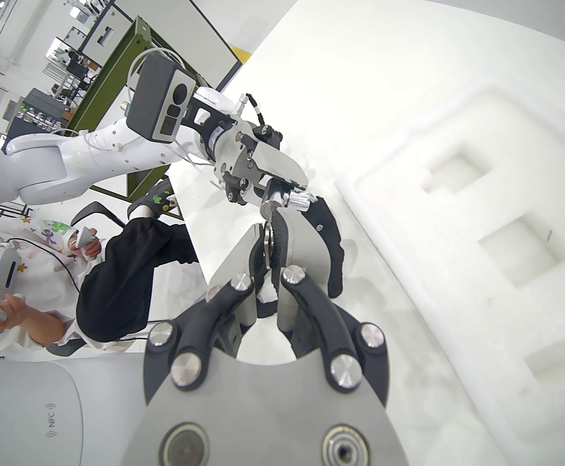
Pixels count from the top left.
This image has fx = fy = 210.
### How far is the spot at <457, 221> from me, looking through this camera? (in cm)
The depth is 19.1 cm.

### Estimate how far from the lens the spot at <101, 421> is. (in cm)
The camera is 26.7 cm from the spot at <101, 421>.

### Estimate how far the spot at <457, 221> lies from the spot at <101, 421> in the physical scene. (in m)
Around 0.507 m, point to point.

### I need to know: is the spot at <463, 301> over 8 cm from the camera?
Yes

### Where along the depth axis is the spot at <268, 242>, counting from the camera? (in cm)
The camera is 11.9 cm from the spot at <268, 242>.

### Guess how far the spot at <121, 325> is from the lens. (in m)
Around 0.494 m.

